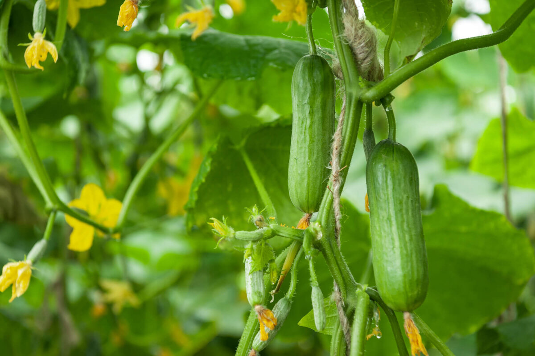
larger camera distance the hanging cucumber near <396, 227> or the green stem near <158, 155>: The green stem.
Distance (the hanging cucumber near <396, 227>, the yellow flower near <94, 212>): 12.4 inches.
the green stem near <158, 155> ↔ the point at <87, 201> distance: 3.0 inches.
real distance the point at <90, 191> to the green leaf near <238, 184>: 5.3 inches.
the point at <408, 13> to the point at <482, 266> dist: 12.4 inches.
the green leaf near <238, 184> z distance from camera: 26.0 inches.
estimated depth of the yellow flower near <94, 212>: 26.5 inches.
